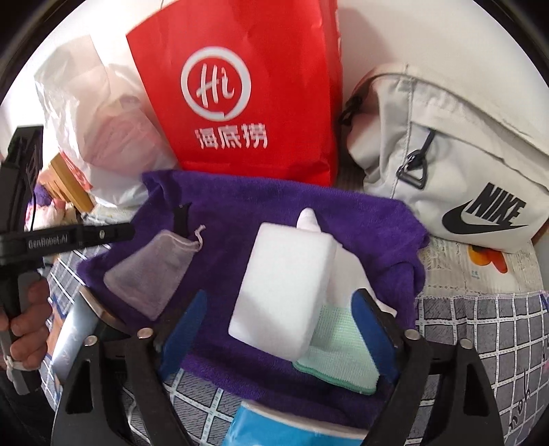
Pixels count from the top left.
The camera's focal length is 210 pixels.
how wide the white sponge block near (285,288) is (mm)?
My estimate is 53 millimeters.
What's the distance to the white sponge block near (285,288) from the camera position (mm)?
121 millimeters or so.
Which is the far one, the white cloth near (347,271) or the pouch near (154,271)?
The pouch lies farther out.
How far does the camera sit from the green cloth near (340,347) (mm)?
127 millimeters.
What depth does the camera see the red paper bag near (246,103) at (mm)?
Roughly 179 millimeters.
